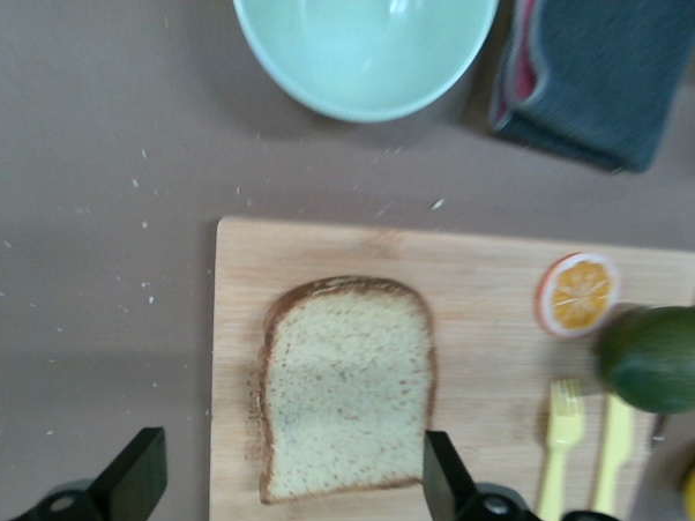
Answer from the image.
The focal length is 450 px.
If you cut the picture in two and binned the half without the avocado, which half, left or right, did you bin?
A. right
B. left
B
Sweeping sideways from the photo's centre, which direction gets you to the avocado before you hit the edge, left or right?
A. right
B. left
A
